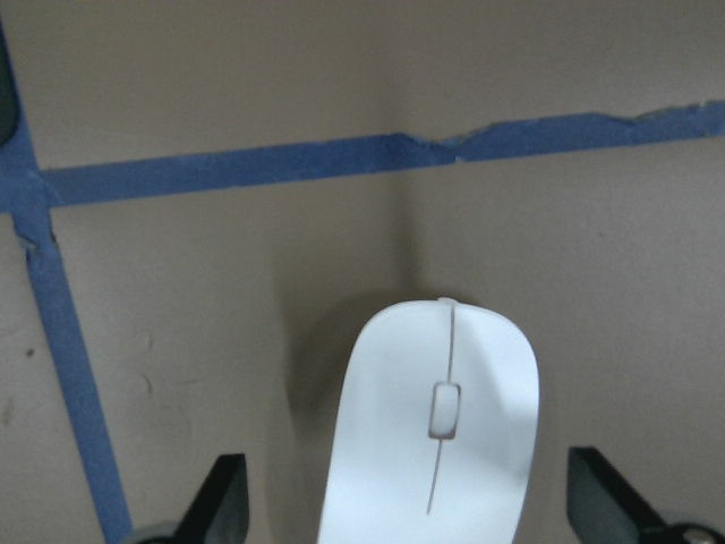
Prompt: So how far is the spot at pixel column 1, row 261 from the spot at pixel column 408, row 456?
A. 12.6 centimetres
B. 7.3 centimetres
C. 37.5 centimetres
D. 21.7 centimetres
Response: A. 12.6 centimetres

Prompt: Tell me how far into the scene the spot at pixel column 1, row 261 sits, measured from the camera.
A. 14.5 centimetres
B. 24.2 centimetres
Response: A. 14.5 centimetres

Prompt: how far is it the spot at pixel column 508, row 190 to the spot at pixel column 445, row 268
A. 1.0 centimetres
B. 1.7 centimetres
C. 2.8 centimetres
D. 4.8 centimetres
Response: C. 2.8 centimetres

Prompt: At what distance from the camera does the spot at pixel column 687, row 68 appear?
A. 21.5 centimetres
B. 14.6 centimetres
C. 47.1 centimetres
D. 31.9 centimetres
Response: B. 14.6 centimetres

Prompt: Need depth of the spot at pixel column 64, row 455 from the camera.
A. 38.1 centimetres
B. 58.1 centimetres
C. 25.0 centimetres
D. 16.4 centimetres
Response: D. 16.4 centimetres

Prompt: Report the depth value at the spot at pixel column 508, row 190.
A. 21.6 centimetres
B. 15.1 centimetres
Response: B. 15.1 centimetres

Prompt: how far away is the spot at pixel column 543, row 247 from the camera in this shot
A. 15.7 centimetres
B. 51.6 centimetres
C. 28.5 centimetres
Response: A. 15.7 centimetres

